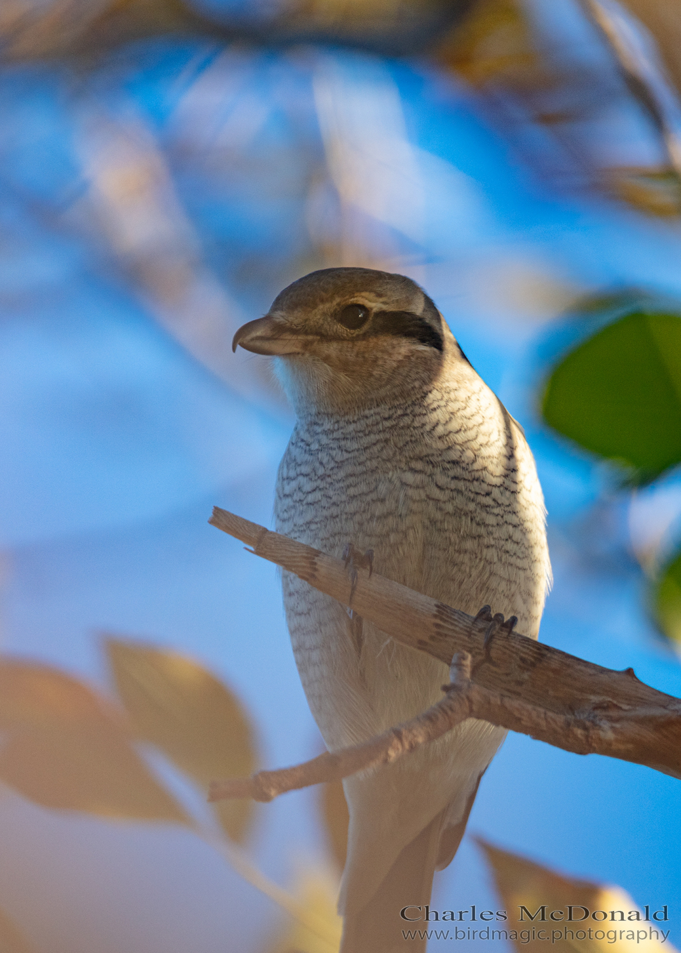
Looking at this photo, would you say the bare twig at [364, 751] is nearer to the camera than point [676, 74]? Yes.
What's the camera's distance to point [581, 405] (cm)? 21.0 cm.
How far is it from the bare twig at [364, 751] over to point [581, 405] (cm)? 7.9 cm.
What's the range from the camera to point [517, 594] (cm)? 30.3 cm.
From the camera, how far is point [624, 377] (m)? 0.204 m.
